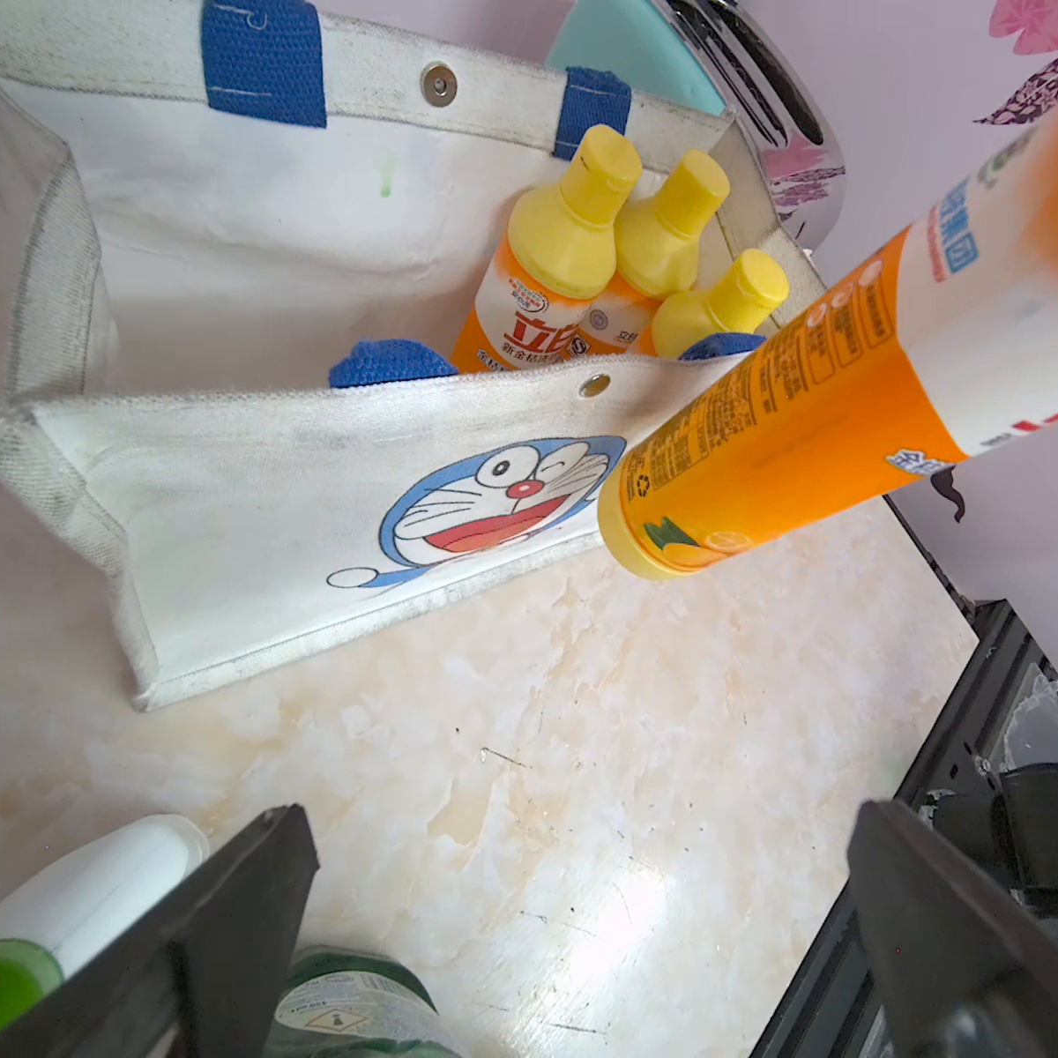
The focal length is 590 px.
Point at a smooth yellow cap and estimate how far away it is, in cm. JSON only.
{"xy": [602, 174], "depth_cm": 24.3}
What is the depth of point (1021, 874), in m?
0.409
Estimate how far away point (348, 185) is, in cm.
24.7
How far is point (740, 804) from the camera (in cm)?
43.4
